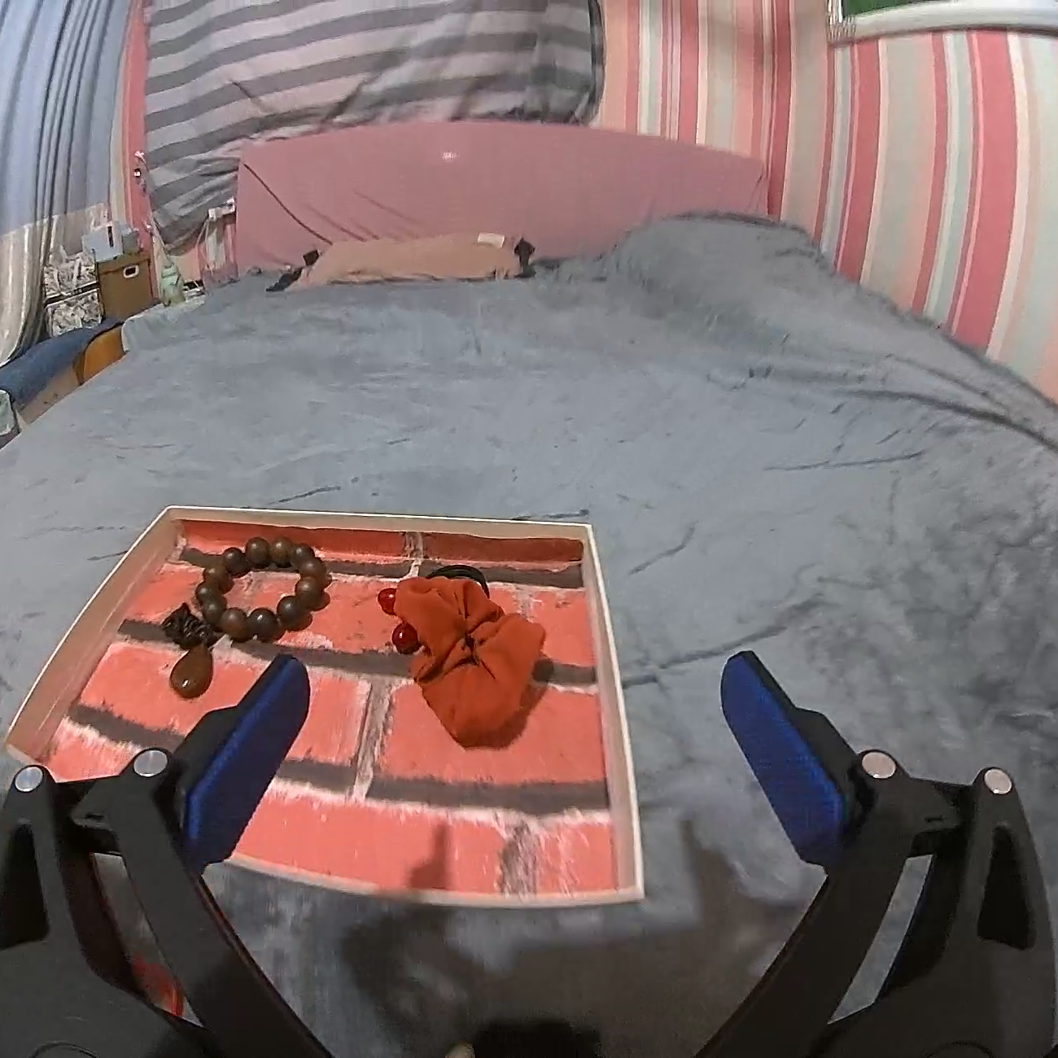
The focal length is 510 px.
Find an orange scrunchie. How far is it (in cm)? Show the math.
Pixel: (476, 659)
Opposite edges: (398, 616), (523, 700)
Span in pixels = √((523 − 398)² + (700 − 616)²) = 151 px
True span ≈ 7.3 cm
Depth = focal length × true span / span in pixels = 510 × 7.3 / 151 = 24.7 cm
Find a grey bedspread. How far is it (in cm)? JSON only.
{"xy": [797, 475], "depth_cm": 43.9}
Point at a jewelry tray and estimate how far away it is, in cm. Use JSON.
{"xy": [377, 806], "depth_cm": 20.4}
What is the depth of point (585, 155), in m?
1.422
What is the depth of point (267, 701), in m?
0.087
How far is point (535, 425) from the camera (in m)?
0.536
